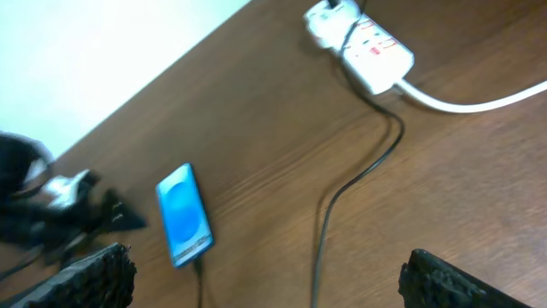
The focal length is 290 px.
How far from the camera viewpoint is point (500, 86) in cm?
32.7

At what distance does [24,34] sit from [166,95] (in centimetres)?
26.0

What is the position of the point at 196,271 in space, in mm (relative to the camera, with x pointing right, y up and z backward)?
(-107, -163, -400)

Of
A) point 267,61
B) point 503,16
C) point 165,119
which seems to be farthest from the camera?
point 165,119

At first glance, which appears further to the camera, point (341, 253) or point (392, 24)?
point (392, 24)

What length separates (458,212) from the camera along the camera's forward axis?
29.4 cm

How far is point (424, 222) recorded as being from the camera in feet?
0.996

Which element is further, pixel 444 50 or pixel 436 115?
pixel 444 50

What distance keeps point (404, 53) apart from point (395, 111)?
77 millimetres

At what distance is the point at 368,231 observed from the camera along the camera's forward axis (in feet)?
1.064

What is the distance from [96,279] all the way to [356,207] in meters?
0.304

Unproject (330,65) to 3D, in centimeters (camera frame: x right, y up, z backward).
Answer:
(8.9, 13.8, -45.1)

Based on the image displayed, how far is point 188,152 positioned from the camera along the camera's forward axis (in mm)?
511

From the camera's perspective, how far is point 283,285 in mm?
339

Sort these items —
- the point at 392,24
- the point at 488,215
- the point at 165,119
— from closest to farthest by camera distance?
1. the point at 488,215
2. the point at 392,24
3. the point at 165,119

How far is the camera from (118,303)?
0.286ft

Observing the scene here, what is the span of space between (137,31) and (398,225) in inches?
23.33

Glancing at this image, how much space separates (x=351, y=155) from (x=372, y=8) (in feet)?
0.851

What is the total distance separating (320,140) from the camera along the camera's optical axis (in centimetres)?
40.2

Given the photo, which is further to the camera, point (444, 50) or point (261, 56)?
point (261, 56)

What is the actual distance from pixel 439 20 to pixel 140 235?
0.559m

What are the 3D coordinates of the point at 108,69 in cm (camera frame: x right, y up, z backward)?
(-35.7, 18.2, -61.5)

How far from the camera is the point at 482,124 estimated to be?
1.045ft
